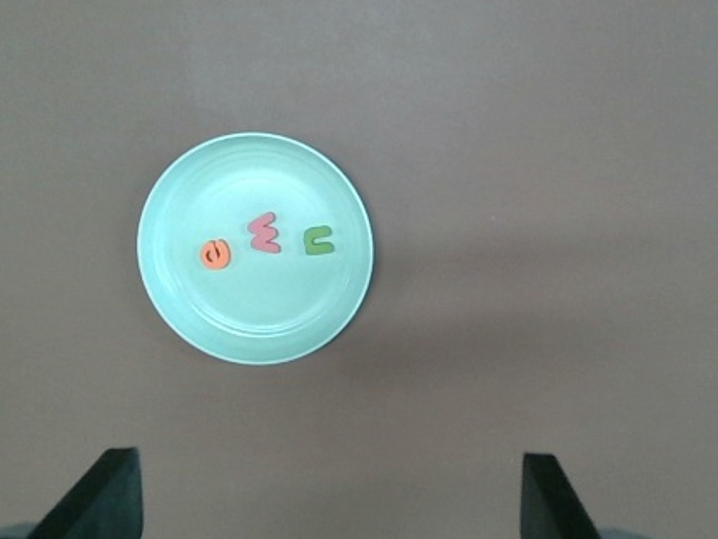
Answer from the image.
What's the as-the-crow-flies distance from point column 667, row 206 to point column 363, row 446 (m)? Round it.
Answer:
0.34
Camera-to-point column 483, row 262 range (m)? Round it.
Answer:
0.56
What's the depth to point column 294, row 428 (m)? Round it.
Answer:
0.60
How long would a straight line from point column 152, row 394 to point column 483, row 262 be (m)? Round it.
Answer:
0.32
Estimate the real-world distance between point column 126, row 174 and point column 294, row 428. Answer in m. Round it.
Answer:
0.27
